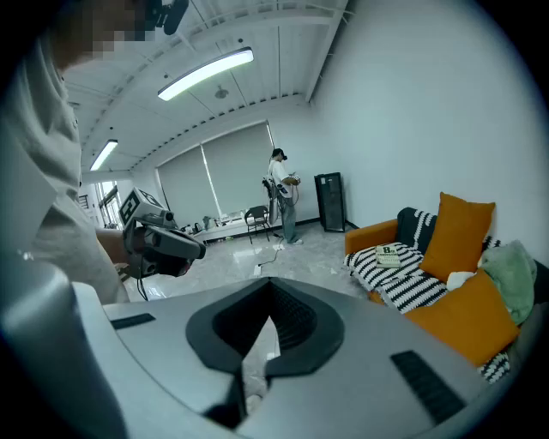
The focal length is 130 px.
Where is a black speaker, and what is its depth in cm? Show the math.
Pixel: (330, 203)
Endpoints: (318, 205), (344, 201)
Size in pixels = sqrt((344 - 318)**2 + (205 - 201)**2) = 26 px
Real size ~ 46.5 cm
Depth = focal length * real size / size in pixels = 130 * 46.5 / 26 = 232.5 cm
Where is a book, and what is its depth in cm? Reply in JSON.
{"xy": [390, 255], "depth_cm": 77.8}
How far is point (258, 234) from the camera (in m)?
3.14
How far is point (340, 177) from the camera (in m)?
1.96
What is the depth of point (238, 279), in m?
1.66
